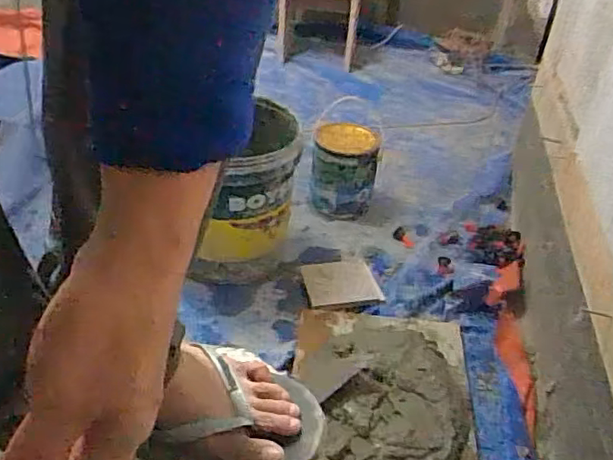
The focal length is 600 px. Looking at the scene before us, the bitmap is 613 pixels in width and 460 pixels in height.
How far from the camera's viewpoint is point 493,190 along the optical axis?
1.708 metres

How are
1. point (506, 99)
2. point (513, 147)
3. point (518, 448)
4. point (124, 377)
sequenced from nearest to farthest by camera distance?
1. point (124, 377)
2. point (518, 448)
3. point (513, 147)
4. point (506, 99)

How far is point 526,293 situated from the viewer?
51.12 inches

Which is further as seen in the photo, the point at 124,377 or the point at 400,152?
the point at 400,152

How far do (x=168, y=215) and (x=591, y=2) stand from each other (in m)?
1.296

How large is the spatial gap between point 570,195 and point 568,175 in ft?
0.202

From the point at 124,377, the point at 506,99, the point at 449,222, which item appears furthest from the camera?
the point at 506,99

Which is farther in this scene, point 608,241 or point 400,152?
point 400,152

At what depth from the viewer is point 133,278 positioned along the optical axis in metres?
0.256

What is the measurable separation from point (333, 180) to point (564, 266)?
0.593 meters

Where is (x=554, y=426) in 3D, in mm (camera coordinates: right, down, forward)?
(432, 341, 1005)

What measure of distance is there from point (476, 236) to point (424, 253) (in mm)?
165

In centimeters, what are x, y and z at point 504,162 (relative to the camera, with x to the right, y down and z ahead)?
(59.5, -20.2, 179.9)

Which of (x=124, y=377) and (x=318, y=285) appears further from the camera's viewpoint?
(x=318, y=285)

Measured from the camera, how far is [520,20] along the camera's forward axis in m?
2.331

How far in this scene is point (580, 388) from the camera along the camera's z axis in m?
0.929

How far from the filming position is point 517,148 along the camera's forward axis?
1.825 m

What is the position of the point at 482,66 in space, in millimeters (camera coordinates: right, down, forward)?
(675, -622, 2340)

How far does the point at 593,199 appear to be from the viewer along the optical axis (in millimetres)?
958

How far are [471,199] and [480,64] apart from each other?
34.15 inches

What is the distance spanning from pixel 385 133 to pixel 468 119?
1.162 feet

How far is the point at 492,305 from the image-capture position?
1239 mm

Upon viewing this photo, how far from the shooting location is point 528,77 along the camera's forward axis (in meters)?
2.178
